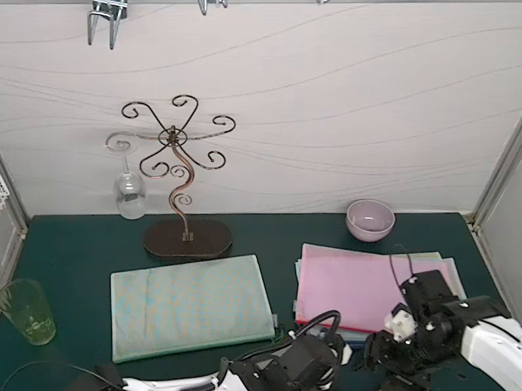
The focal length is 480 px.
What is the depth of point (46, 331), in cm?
100.1
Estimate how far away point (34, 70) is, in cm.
95.9
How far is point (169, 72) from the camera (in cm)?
97.3
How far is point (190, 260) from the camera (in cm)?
116.7
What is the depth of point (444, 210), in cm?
120.4
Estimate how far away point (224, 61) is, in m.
0.95
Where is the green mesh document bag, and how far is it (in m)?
(206, 306), 1.035 m
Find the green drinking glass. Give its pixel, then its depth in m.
(23, 302), 0.963 m
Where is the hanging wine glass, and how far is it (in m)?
(130, 188), 0.980 m
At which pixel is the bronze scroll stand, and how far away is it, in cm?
(182, 237), 117.7 cm
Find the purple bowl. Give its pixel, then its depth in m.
(368, 220), 1.197 m
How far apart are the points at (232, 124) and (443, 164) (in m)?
0.55
